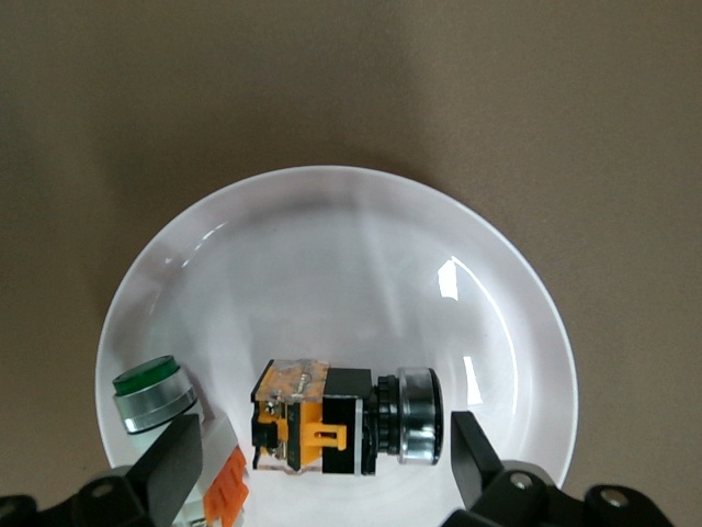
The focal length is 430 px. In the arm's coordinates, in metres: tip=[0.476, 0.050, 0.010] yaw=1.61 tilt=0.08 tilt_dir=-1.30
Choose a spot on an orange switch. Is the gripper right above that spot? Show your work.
Orange switch: at (318, 428)
Spot straight below the gripper: (325, 419)
Offset right in the image: about 0.000 m
Offset up in the image: about 0.007 m, ignoring height (the point only appears below the landing spot because of the viewpoint)
Image right, in the arm's axes = (cos(yaw), sin(yaw)) = (cos(1.61), sin(1.61)) = (-0.039, 0.999)
Image up, in the arm's axes = (-sin(yaw), cos(yaw)) = (-0.999, -0.039)
Move = offset right * image right + offset up * image up = 0.000 * (-0.039, 0.999) + 0.007 * (-0.999, -0.039) = (-0.007, 0.000) m
New position = tip + move = (0.476, 0.050) + (-0.007, 0.000) = (0.469, 0.050) m
Length of the move = sqrt((-0.007)^2 + 0.000^2) = 0.007 m
Lined up (within 0.02 m)? 0.007 < 0.02, so yes
